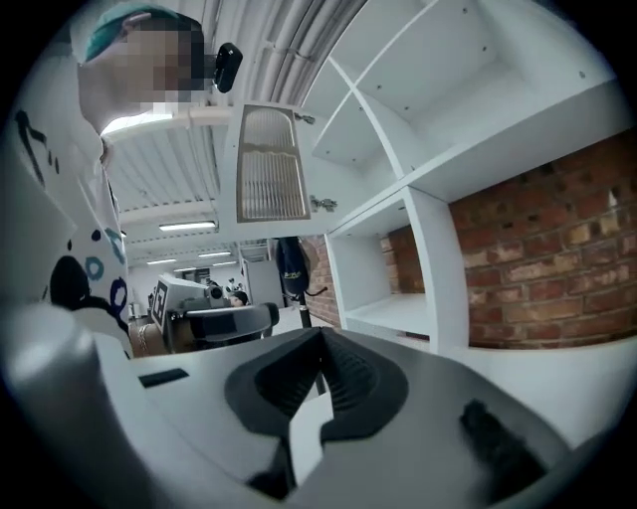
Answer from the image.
**From this vantage point, how far off is the point at x=409, y=234? (in m) Leave out the unit.**
0.512

**From this vantage point, how far off is the point at x=296, y=160? (in m) Leave out the unit.**
0.476

**From this vantage point, how far off is the point at x=216, y=181? (in m) Leave out the unit.**
2.179

**From this vantage point, how far off is the point at x=356, y=132? (in m) Leave out the unit.**
0.424

**From this vantage point, how far off is the point at x=207, y=208? (in m) Leave out the unit.**
2.594

**From this vantage point, how far off is the point at x=339, y=160? (in m) Leave out the unit.**
0.552

**Q: distance between the point at x=339, y=160 and the point at x=356, y=132? (in m) Leave out the unit.**
0.140

**Distance, the point at x=207, y=208 to the point at x=296, y=160? (in m) Leave out the unit.**
3.139

